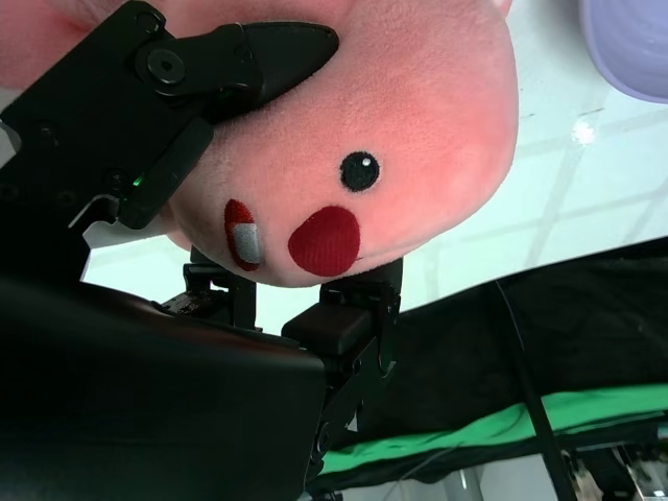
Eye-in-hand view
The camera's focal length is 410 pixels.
Operator: Which object, pixel (397, 57) or pixel (418, 343), has more distance to the camera?
Robot: Pixel (418, 343)
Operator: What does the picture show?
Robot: A black robotic gripper is at a pink plush toy with an embroidered face, lying on a shiny white surface.
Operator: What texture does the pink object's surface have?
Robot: It has a soft, fuzzy, plush texture.
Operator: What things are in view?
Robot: In view are a pink plush toy, black gripper parts, a light purple container, a white surface, and black and green material.
